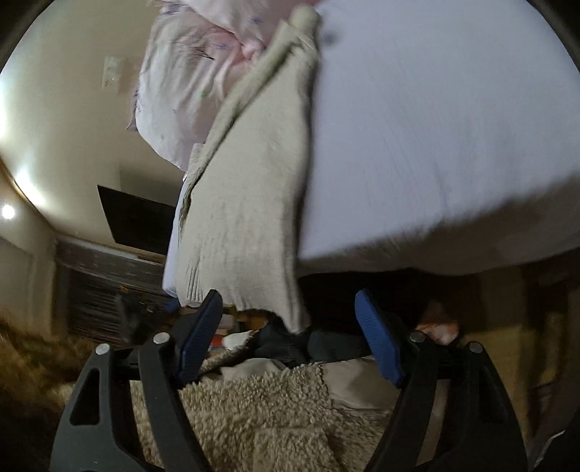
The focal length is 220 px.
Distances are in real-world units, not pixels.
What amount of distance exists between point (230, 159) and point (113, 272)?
4236 mm

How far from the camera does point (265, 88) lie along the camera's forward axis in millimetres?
265

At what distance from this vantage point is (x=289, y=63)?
0.723 feet

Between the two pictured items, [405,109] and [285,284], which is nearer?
[405,109]

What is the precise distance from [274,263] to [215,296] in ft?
0.16

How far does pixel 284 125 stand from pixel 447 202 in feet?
0.49

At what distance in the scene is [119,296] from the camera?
0.40 metres

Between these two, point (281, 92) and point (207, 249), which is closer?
point (281, 92)

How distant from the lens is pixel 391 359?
6.7 cm

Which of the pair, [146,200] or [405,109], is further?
[146,200]

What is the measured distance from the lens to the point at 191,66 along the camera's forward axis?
0.39 metres

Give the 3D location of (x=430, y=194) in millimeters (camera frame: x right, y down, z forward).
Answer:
(57, -18, 77)

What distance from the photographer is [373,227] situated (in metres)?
0.10

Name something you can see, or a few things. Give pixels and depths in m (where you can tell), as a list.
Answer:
- shaggy beige garment (261, 410)
- dark screen (137, 217): 1.223 m

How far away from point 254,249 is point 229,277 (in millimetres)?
52

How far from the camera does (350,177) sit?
0.384 feet

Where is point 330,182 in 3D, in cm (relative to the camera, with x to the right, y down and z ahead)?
(2.4, -3.4, 13.0)

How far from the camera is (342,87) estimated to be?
0.14 m
